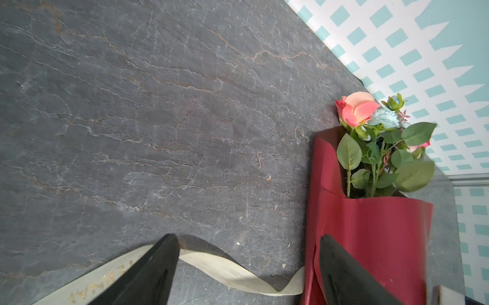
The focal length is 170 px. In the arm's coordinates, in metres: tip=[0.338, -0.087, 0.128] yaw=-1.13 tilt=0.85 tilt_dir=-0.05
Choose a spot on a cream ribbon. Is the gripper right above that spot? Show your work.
Cream ribbon: pixel (79, 292)
Where the gripper would land: (196, 219)
Offset right in the image ≈ -0.093 m
Offset up in the image ≈ -0.048 m
Image right, in the arm's axes = (cos(yaw), sin(yaw)) = (cos(-1.13), sin(-1.13)) = (0.427, -0.904)
Image up, in the arm's axes = (-sin(yaw), cos(yaw)) = (0.904, 0.427)
Move = offset right × image right + offset up × image up = -0.093 × (0.427, -0.904) + (-0.048) × (0.904, 0.427) = (-0.083, 0.064) m
Target = tip + move = (0.338, -0.087) + (-0.083, 0.064) = (0.255, -0.023) m
Distance to move = √((-0.083)² + 0.064²) = 0.105 m
Lined up (within 0.02 m)? 0.105 ≥ 0.02, so no
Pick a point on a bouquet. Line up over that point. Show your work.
Bouquet: pixel (382, 145)
Where the gripper would land: (196, 219)
Offset right in the image ≈ 0.349 m
Offset up in the image ≈ 0.113 m
Image right, in the arm's axes = (cos(yaw), sin(yaw)) = (cos(-1.13), sin(-1.13)) = (0.427, -0.904)
Image up, in the arm's axes = (-sin(yaw), cos(yaw)) = (0.904, 0.427)
Move = offset right × image right + offset up × image up = 0.349 × (0.427, -0.904) + 0.113 × (0.904, 0.427) = (0.251, -0.267) m
Target = tip + move = (0.338, -0.087) + (0.251, -0.267) = (0.589, -0.354) m
Distance to move = √(0.251² + (-0.267)²) = 0.366 m
Lined up to begin with (within 0.02 m)? 0.366 ≥ 0.02, so no
